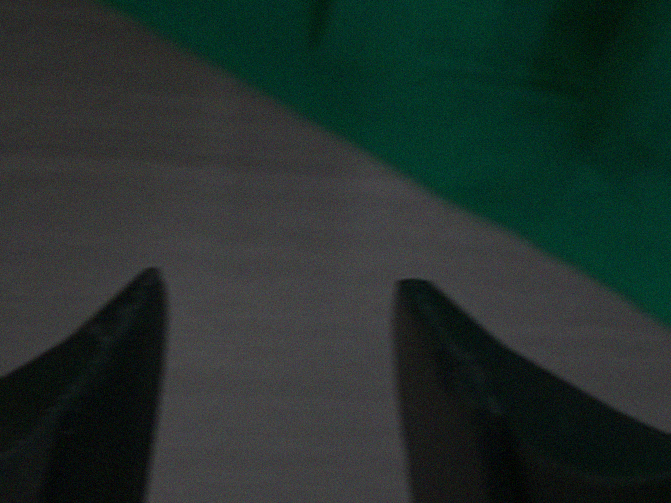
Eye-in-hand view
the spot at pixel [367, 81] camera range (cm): 20.9
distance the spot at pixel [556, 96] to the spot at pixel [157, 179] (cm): 10.4
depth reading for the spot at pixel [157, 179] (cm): 20.9
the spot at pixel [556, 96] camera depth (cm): 22.1
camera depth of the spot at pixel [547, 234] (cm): 23.6
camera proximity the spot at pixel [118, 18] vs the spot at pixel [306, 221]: spot at pixel [118, 18]
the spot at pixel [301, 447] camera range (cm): 24.8
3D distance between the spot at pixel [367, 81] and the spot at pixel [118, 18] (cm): 6.1
